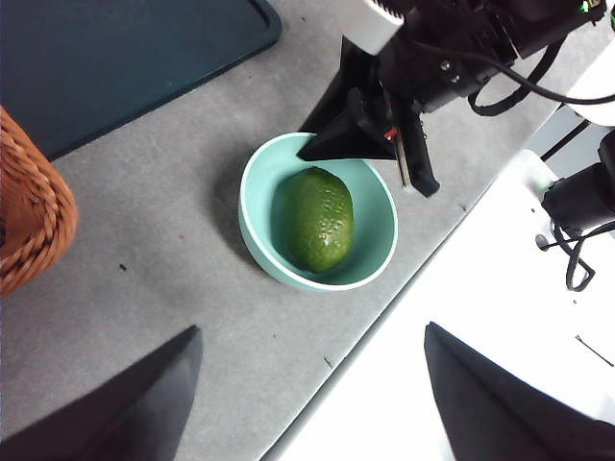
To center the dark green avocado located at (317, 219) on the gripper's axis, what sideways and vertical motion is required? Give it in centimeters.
Right: 0.1 centimeters, down: 3.0 centimeters.
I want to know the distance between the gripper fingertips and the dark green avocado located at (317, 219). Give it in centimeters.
Roughly 19.3 centimeters.
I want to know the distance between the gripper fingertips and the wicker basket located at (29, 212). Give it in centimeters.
Roughly 19.3 centimeters.
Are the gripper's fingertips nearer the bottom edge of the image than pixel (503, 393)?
No.
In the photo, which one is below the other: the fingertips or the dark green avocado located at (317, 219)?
The fingertips.
